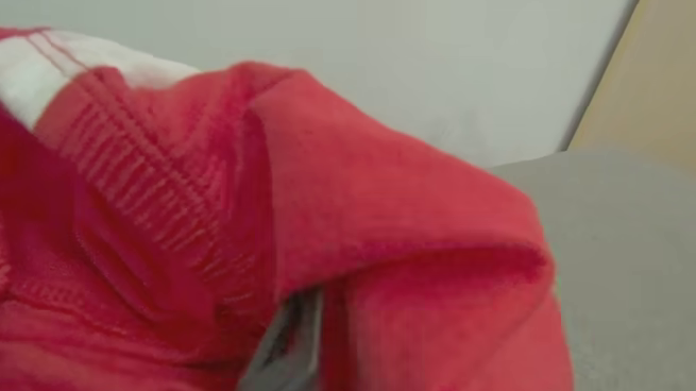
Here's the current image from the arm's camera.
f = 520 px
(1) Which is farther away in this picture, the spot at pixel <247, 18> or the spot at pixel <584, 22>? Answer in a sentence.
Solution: The farther one is the spot at pixel <584, 22>.
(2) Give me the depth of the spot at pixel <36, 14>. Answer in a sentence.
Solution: That's 40 centimeters.
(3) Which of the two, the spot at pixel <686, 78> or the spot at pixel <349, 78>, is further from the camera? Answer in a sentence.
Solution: It's the spot at pixel <686, 78>.
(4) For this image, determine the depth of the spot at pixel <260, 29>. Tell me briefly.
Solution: Roughly 53 centimeters.
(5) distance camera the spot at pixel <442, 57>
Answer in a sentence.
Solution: I'd say 73 centimeters.
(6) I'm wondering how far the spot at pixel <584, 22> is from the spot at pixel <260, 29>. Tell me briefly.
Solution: Roughly 64 centimeters in a straight line.
